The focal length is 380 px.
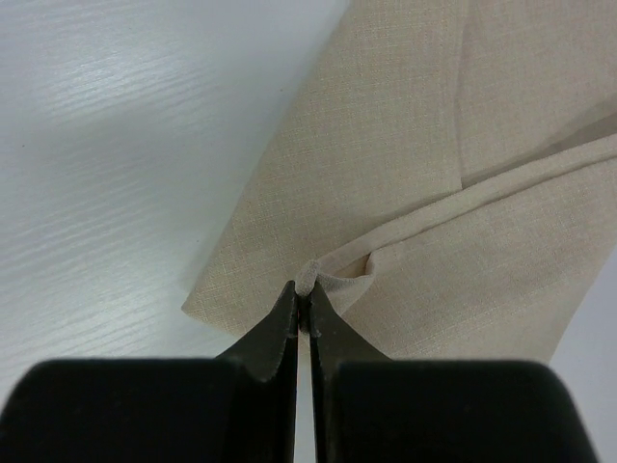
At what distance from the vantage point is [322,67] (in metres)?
0.186

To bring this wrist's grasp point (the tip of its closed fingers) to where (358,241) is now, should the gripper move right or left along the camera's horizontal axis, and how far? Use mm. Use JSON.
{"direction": "right", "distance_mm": 29}

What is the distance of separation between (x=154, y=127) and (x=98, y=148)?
0.086 feet

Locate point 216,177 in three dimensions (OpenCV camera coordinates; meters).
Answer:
(-0.044, -0.026, 0.183)

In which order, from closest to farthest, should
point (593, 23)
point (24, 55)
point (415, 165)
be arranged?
1. point (24, 55)
2. point (415, 165)
3. point (593, 23)

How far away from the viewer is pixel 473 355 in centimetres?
21.6

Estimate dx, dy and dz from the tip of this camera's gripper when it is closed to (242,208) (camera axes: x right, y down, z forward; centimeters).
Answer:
(-3.0, -3.2, 3.6)

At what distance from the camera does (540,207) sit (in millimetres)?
219

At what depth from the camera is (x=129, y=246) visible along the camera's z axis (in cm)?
17.8

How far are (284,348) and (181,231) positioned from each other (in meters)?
0.119

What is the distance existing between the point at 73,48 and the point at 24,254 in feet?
0.304

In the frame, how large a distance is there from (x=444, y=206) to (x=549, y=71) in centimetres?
10.8

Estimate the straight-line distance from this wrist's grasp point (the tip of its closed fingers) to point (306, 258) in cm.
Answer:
4.5

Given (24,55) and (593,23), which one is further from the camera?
(593,23)

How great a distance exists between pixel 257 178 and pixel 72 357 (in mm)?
123

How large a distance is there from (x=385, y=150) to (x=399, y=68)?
0.138 ft

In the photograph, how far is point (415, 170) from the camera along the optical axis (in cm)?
20.2

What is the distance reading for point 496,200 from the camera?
0.216 m

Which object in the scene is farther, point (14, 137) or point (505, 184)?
point (505, 184)

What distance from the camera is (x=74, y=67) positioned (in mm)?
161

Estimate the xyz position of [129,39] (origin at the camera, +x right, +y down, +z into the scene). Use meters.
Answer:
(-0.079, -0.086, 0.165)

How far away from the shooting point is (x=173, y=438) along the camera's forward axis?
29 millimetres

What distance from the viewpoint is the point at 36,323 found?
17.2cm

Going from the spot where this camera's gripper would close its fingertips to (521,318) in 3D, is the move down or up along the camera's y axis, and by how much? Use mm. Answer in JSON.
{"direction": "down", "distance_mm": 30}

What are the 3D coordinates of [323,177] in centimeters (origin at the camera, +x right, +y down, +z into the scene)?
(0.8, -2.8, 19.1)

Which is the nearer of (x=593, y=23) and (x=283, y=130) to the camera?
(x=283, y=130)

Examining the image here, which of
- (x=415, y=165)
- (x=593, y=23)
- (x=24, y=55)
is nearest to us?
(x=24, y=55)
